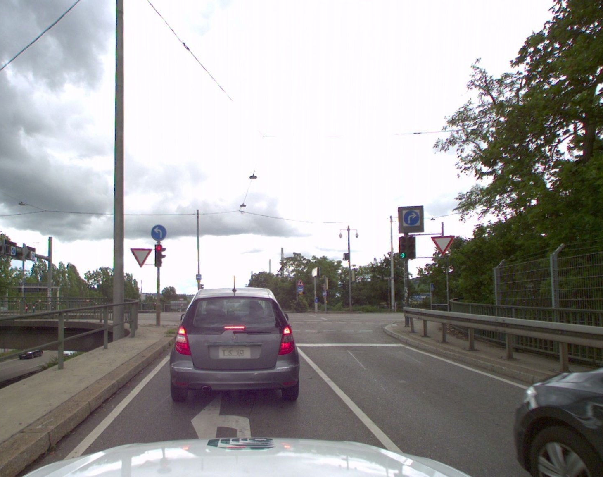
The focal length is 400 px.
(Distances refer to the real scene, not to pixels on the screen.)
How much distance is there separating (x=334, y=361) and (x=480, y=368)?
269 centimetres

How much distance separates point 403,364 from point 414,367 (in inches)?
12.0

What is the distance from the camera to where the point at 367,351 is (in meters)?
10.0

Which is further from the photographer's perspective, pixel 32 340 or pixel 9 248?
pixel 9 248

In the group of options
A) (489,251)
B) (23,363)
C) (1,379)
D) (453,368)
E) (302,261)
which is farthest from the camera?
(302,261)

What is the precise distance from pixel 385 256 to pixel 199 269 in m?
23.6

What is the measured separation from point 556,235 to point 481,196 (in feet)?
33.9

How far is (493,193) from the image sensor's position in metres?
20.3

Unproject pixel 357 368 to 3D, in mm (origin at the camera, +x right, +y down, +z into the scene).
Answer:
(1047, 2508, 7857)

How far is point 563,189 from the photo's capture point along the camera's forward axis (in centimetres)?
1157

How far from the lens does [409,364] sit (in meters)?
8.24

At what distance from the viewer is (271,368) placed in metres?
4.94

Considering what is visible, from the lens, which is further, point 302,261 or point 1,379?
point 302,261

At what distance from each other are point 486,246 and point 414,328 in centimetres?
385

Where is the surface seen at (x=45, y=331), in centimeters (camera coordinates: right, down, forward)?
(-1143, 403, 1595)

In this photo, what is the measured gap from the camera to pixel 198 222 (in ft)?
151

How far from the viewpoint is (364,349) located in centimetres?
1025

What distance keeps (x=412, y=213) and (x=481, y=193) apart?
6.57 m

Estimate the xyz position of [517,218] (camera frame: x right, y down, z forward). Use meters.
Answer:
(7.59, -0.58, 16.18)

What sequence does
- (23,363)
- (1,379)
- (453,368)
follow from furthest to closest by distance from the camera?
(23,363) → (1,379) → (453,368)

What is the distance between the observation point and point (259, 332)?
16.6 feet

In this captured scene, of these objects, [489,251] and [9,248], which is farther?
[9,248]

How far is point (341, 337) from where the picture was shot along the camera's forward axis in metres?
12.8
